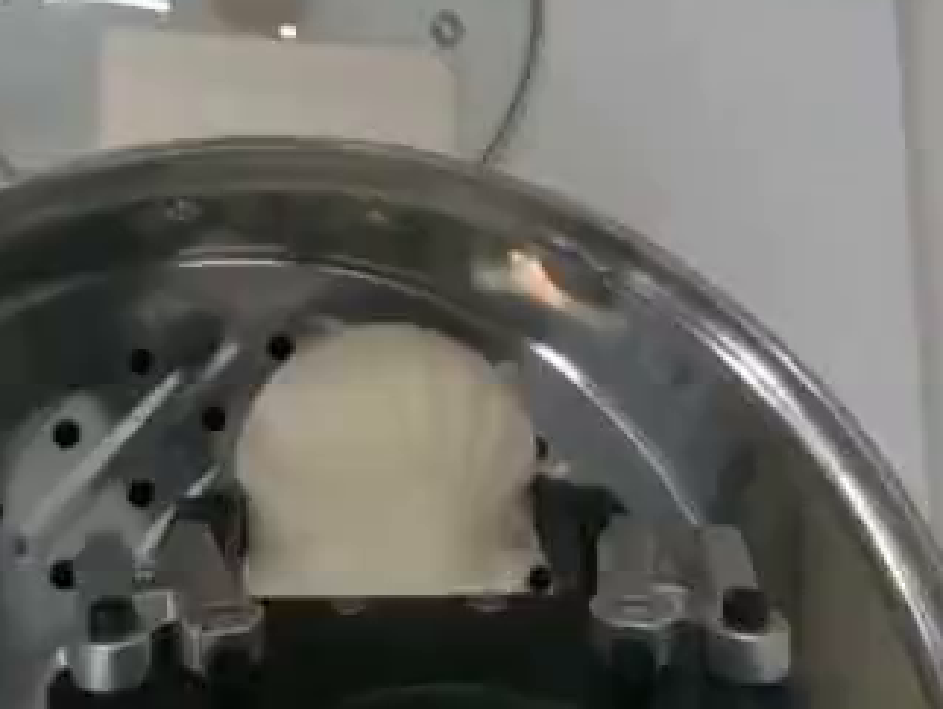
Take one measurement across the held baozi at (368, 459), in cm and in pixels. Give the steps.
Actual size ≈ 6.1 cm
Edge pixels: (235, 459), (537, 459)
Apparent size = 537 − 235 = 302 px
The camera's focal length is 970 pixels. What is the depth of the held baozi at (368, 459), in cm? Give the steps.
Depth = focal length × actual size ÷ apparent size = 970 × 6.1 ÷ 302 = 19.6 cm
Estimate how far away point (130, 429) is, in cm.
23.4
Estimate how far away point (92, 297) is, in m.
0.228
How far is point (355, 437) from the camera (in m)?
0.187
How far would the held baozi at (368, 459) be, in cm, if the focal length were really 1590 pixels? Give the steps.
Depth = focal length × actual size ÷ apparent size = 1590 × 6.1 ÷ 302 = 32.1 cm
